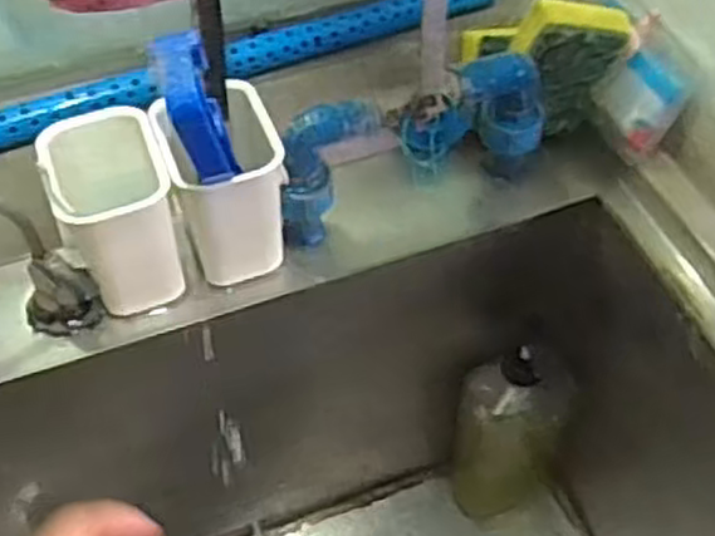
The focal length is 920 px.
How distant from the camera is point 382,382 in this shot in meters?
0.99

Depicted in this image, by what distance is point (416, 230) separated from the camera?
2.306ft

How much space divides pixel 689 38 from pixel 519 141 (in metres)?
0.14

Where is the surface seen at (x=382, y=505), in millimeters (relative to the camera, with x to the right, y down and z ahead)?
(27, 255, 989)

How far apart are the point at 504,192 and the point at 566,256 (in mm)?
88

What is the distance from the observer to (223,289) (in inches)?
26.08

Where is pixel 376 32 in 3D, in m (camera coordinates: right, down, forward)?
(0.014, -0.176, 0.691)

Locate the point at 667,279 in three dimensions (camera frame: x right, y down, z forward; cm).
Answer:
(22.3, 0.8, 66.8)

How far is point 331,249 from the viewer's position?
68.9 cm

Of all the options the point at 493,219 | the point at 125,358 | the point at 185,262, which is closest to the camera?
the point at 185,262

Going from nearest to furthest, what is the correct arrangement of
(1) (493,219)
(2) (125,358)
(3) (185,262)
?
(3) (185,262) → (1) (493,219) → (2) (125,358)

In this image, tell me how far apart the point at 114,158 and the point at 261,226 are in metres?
0.11

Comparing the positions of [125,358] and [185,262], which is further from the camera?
[125,358]

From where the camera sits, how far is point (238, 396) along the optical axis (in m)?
0.98

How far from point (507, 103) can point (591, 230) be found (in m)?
0.13

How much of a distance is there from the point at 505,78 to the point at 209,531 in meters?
0.58

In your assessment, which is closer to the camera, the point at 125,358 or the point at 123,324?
the point at 123,324

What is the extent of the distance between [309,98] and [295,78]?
18mm

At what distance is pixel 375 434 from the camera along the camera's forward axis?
99.6cm

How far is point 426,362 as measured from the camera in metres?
0.98

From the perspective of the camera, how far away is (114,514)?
0.49 meters

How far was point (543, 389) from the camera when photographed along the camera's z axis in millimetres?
853
